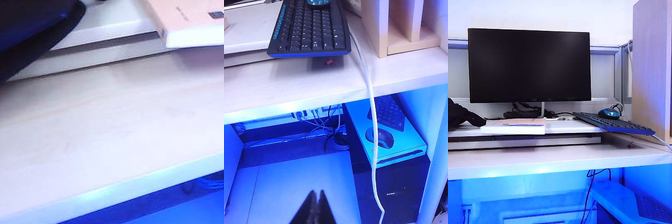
1. Does the surface at 169,28 lie farther from the camera than the surface at 154,75?
no
2. Looking at this photo, what's the depth of the surface at 1,164? Answer in inches. A rough figure will do.
12 inches
3. Estimate depth: the surface at 114,170. Answer in inches. A rough figure will do.
12 inches
4. If I'm looking through this camera, how far away is the surface at 189,17? Answer in inches. A rough figure will do.
14 inches
5. Please estimate how far the surface at 189,17 lies from the surface at 114,170. Answer in inches. A rough figure will do.
6 inches
6. So how far away from us is the surface at 77,162 in this picture? Answer in inches. A rough figure will do.
12 inches
